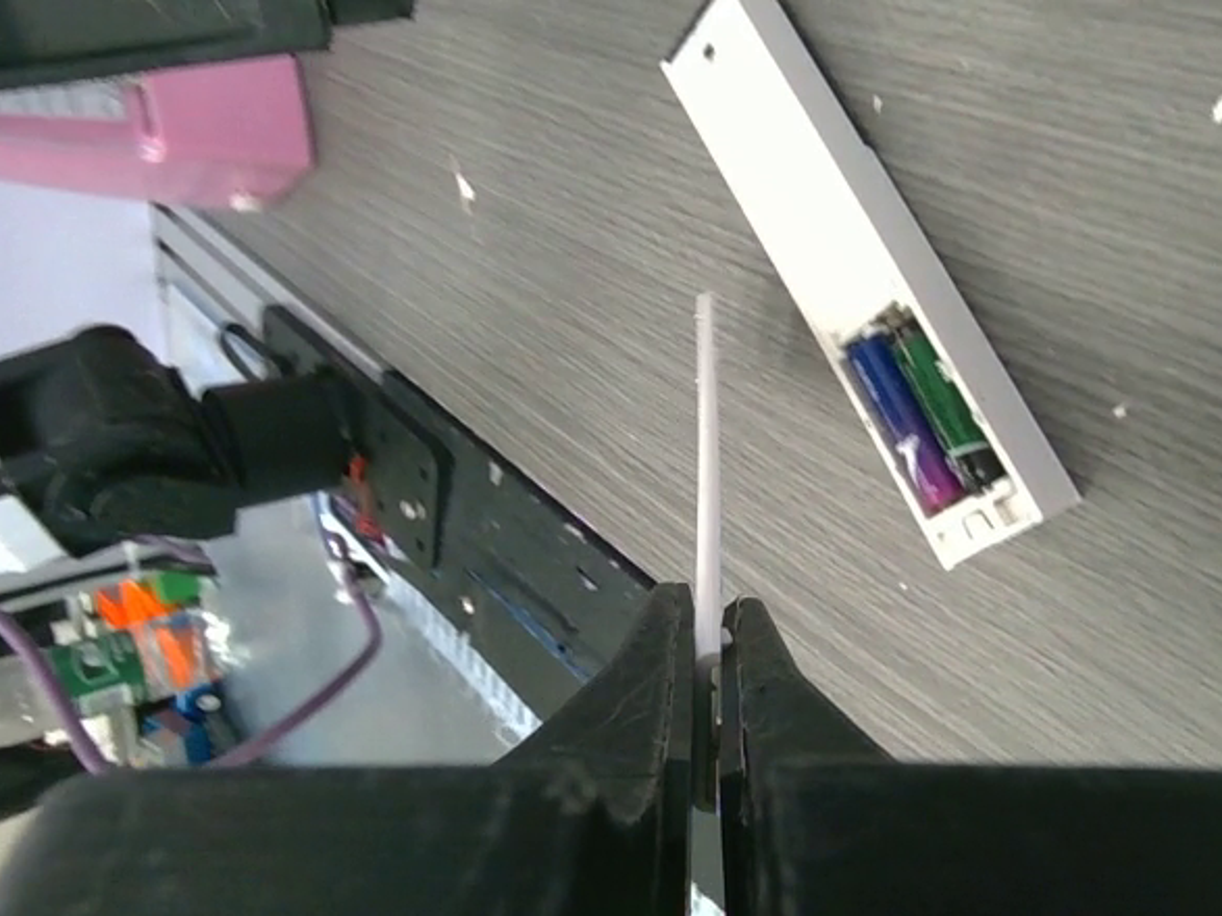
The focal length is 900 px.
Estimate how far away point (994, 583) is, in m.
0.228
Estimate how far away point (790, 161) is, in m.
0.213
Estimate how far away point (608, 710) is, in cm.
9.0
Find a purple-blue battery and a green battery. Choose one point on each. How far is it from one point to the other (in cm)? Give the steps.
Purple-blue battery: at (877, 369), depth ≈ 21.1 cm
Green battery: at (975, 459), depth ≈ 19.8 cm
Gap across the image ≈ 2.9 cm
Depth gap = 21.1 − 19.8 = 1.3 cm
Distance = √(gap across the image² + depth gap²) = √(2.9² + 1.3²) = 3.2 cm
